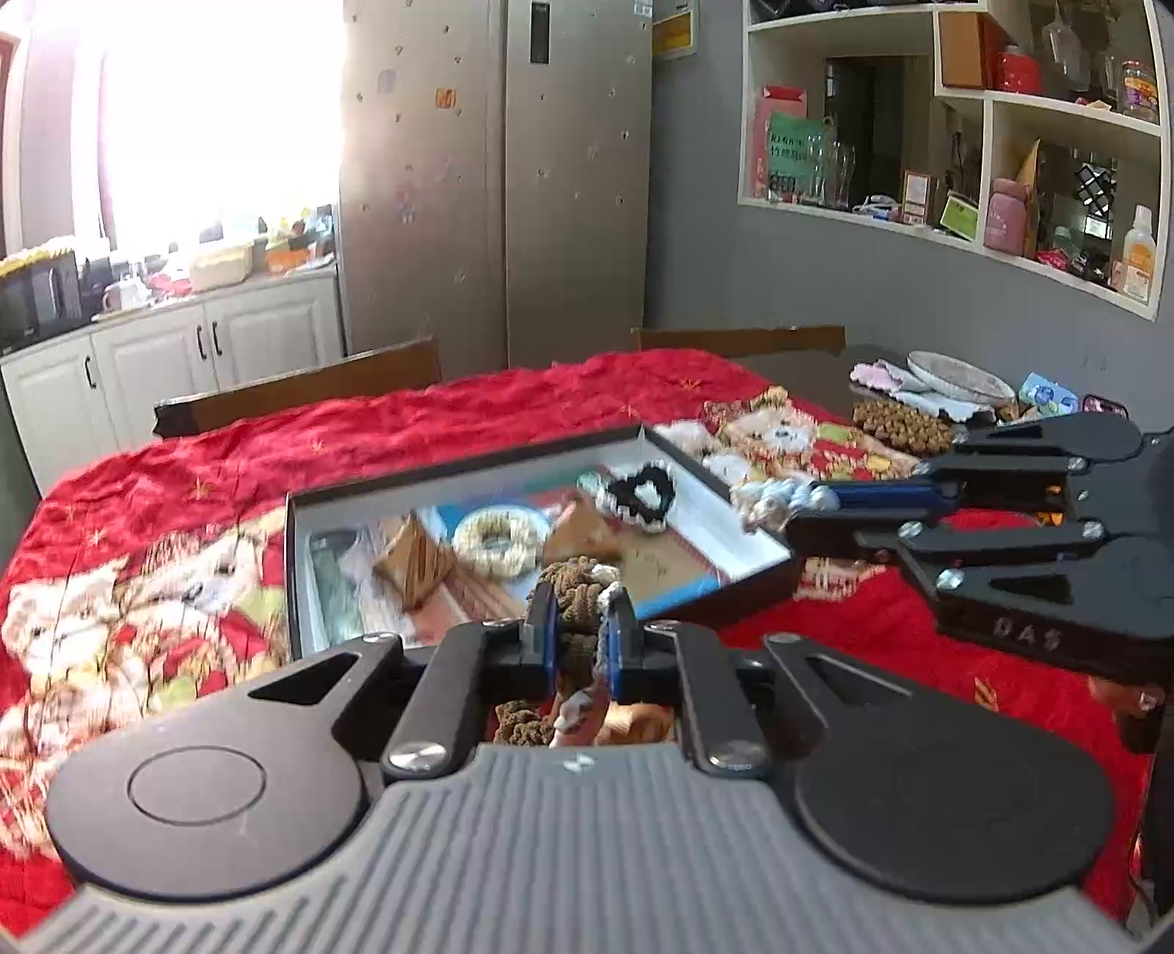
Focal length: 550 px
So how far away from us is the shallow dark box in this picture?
roughly 44.2 centimeters
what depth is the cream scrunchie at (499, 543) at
roughly 37.8 centimeters
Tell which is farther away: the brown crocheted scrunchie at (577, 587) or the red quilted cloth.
the red quilted cloth
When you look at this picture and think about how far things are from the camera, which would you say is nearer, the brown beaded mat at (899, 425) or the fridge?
the brown beaded mat
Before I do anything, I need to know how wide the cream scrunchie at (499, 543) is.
roughly 6.1 centimeters
